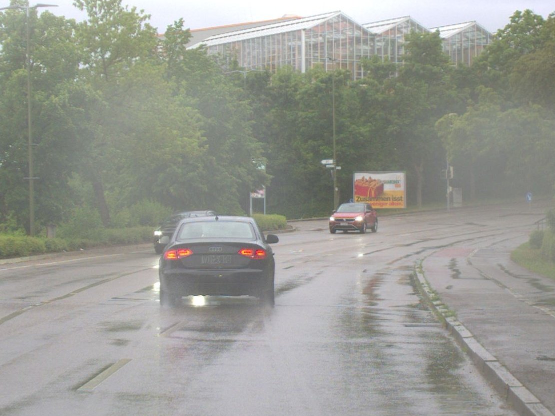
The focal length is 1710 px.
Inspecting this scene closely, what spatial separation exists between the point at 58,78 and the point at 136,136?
583 centimetres

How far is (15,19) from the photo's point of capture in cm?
5961

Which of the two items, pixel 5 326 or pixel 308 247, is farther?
pixel 308 247

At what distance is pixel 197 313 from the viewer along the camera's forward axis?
2281 centimetres

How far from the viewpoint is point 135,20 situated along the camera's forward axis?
63.5 metres

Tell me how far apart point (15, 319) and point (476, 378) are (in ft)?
27.1

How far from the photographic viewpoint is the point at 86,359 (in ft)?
52.6

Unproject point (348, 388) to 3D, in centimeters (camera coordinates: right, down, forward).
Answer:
(57, 144, 1377)

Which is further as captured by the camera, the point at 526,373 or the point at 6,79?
the point at 6,79

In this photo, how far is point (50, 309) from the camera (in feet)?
77.7

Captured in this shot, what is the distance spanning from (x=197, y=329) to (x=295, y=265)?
126 inches

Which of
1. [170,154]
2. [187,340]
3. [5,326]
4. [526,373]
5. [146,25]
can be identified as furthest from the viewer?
[170,154]

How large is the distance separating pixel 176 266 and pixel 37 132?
33.1 metres

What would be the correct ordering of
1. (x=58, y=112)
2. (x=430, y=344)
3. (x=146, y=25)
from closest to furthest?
(x=430, y=344) → (x=58, y=112) → (x=146, y=25)

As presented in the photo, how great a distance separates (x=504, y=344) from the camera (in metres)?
16.9

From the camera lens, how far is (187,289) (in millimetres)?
25061

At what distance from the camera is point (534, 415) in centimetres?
1215

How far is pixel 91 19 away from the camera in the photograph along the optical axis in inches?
2334

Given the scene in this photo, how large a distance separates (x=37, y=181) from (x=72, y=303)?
33420mm

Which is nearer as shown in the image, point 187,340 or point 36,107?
point 187,340

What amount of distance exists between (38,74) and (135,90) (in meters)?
8.41

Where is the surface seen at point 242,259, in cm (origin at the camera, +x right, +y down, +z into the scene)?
(-52, 74, 2471)

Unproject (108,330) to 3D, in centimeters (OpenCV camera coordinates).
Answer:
(-195, 141, 1974)
